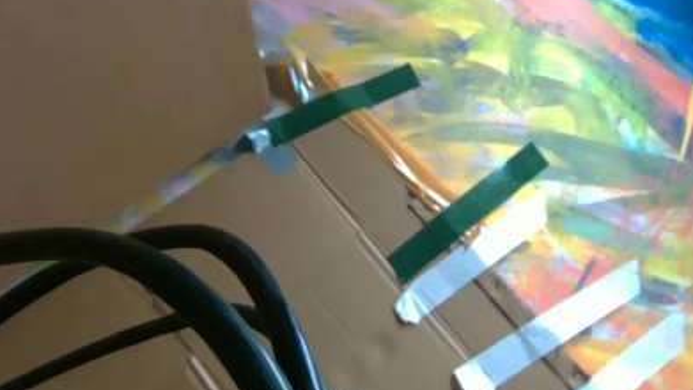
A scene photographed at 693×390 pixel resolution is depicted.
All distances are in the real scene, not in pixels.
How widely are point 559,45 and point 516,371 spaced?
566 millimetres

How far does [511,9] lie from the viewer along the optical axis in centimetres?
104.3

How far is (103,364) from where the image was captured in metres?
0.77

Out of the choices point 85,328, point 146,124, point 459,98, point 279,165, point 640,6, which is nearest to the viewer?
point 146,124

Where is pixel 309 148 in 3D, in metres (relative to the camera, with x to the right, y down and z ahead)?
(-0.060, -0.073, 0.921)

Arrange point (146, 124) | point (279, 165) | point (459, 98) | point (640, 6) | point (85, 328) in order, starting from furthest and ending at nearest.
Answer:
point (640, 6) → point (459, 98) → point (279, 165) → point (85, 328) → point (146, 124)

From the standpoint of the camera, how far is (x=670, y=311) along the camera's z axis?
2.735ft

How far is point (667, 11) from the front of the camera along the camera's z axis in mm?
1050

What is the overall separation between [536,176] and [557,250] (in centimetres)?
12.4

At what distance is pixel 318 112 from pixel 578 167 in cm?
42.5

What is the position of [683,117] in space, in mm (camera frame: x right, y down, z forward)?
(554, -126, 964)

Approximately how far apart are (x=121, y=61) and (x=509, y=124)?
60.9 centimetres

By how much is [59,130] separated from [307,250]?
0.38m

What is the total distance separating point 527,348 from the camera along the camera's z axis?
80.5 centimetres

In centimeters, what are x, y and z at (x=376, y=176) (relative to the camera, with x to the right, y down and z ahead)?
(4.6, -2.8, 90.6)

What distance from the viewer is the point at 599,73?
99.5cm

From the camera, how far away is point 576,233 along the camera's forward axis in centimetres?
88.0

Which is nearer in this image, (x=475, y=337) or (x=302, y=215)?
(x=475, y=337)

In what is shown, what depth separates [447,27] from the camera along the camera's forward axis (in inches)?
40.27

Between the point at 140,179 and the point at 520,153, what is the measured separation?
0.58 meters

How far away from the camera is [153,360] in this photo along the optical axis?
2.545 ft

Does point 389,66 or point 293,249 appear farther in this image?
point 389,66

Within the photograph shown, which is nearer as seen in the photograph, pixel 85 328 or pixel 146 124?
pixel 146 124
